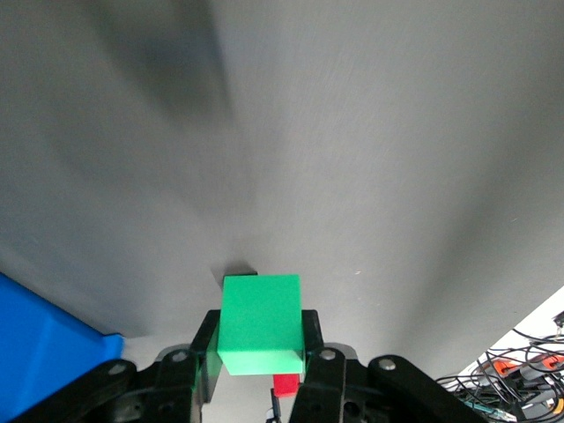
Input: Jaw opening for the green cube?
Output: Approximately 3.3 cm.
